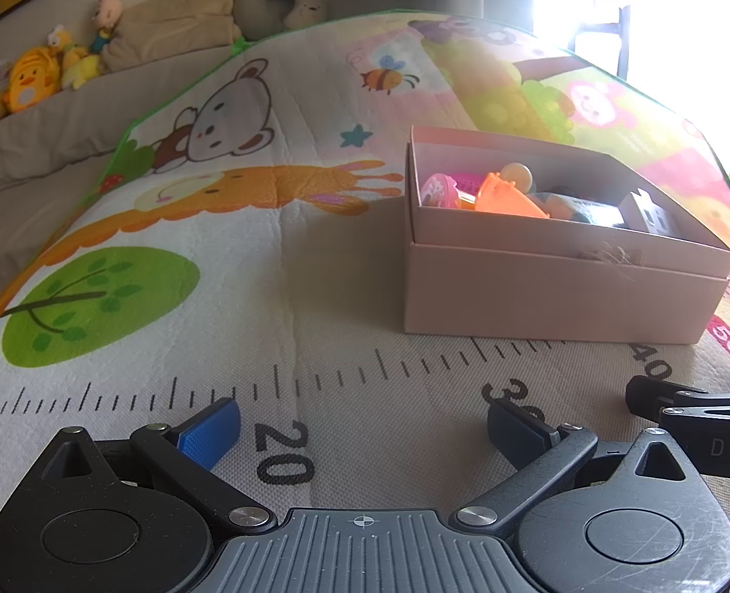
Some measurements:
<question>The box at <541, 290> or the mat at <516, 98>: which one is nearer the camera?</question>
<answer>the box</answer>
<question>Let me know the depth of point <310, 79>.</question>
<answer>53.6 centimeters</answer>
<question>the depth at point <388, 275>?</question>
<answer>24.3 centimeters</answer>
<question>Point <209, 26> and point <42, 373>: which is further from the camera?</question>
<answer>point <209, 26></answer>
